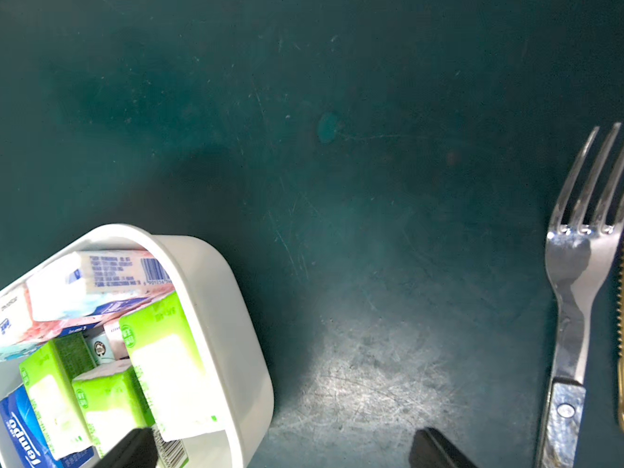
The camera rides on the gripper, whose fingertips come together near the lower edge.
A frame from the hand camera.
[request] Is the fork at pixel (x=579, y=250) beyond where the jaws end up after a 0.1 metres advance along their pointing direction?
[reply] no
[request] quick check: the fork at pixel (x=579, y=250) left or right of the tool tip
[reply] right
[request] vertical distance from gripper axis to the fork at pixel (x=579, y=250) (gripper frame)? I need it in metres. Leave out the unit. Positive means down.
[reply] -0.033
